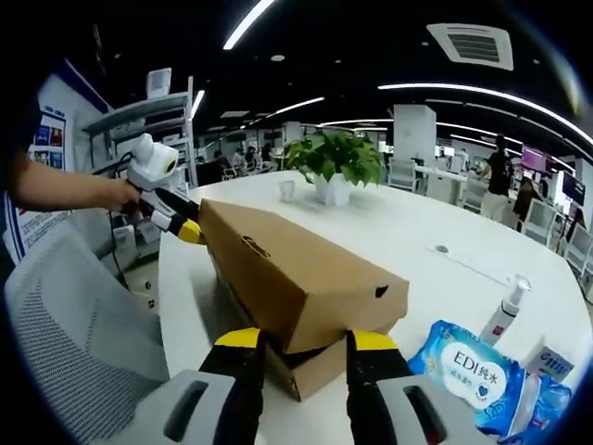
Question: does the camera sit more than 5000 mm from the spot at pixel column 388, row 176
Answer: No

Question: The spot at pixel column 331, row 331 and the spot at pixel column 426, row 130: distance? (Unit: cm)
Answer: 606.4 cm

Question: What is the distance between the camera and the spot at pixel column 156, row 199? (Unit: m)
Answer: 0.223 m

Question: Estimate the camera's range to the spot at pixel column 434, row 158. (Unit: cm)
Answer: 438.8 cm

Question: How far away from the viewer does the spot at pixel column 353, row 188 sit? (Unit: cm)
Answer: 103.4 cm

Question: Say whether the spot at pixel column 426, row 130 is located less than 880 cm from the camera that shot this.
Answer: Yes

